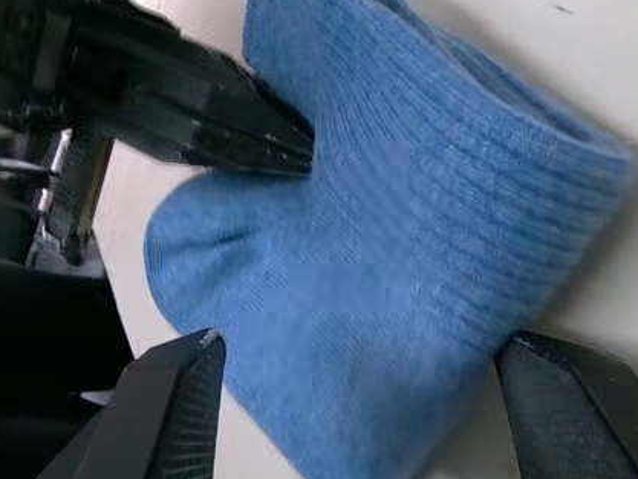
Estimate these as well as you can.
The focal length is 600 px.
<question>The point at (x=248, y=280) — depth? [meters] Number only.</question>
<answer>0.149</answer>
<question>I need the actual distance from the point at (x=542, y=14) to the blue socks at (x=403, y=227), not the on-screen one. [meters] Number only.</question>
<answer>0.045</answer>
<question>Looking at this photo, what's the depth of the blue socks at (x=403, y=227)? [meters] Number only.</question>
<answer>0.103</answer>
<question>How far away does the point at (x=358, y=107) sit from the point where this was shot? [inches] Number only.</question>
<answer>4.4</answer>
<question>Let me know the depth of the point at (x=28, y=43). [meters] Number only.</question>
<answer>0.143</answer>
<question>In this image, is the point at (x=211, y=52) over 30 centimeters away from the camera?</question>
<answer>No</answer>
